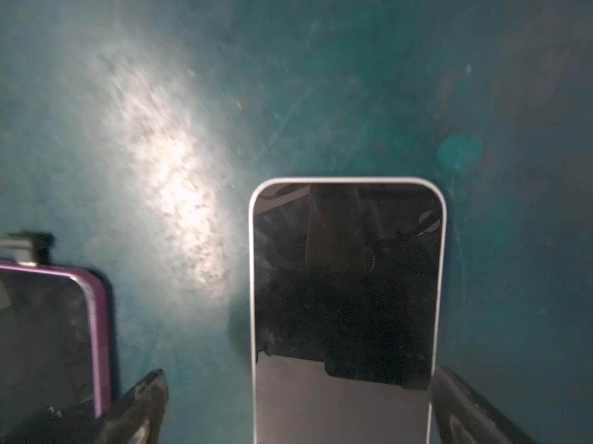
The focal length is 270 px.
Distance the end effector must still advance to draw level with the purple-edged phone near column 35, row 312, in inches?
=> 1.4 inches
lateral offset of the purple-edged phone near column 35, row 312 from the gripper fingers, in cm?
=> 12.4 centimeters to the left
